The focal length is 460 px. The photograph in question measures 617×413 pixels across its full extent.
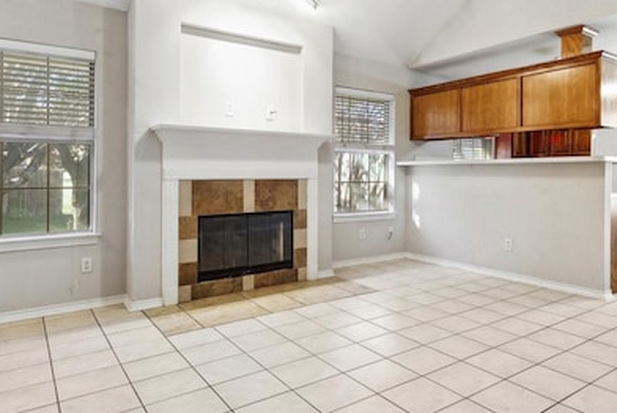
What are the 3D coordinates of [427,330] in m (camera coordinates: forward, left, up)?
(3.52, -0.93, -0.94)

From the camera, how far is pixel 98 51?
436 centimetres

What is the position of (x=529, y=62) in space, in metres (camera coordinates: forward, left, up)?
(5.44, -2.89, 1.88)

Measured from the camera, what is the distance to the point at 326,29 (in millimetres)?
5123

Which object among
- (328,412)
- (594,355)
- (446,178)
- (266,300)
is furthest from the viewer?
(446,178)

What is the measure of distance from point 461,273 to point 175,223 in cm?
321

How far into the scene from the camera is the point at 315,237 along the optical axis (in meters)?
5.24

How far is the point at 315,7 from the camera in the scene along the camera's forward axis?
15.8ft

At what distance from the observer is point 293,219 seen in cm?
512

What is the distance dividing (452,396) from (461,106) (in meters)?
4.06

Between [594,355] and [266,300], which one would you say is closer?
[594,355]

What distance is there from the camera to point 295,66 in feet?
16.5

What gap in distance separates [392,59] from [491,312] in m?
3.66

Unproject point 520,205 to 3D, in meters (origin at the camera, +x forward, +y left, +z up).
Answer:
(4.79, -2.36, 0.00)

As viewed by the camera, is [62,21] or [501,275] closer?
[62,21]

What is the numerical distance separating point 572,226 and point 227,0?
13.6 feet

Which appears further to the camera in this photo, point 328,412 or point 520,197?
point 520,197

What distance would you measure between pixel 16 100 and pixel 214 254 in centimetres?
210

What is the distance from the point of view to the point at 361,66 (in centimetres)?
587

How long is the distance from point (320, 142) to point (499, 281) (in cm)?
252

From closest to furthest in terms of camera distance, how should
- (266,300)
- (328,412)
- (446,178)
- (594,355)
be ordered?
(328,412) → (594,355) → (266,300) → (446,178)

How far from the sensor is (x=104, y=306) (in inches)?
177

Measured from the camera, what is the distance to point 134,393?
2837 mm
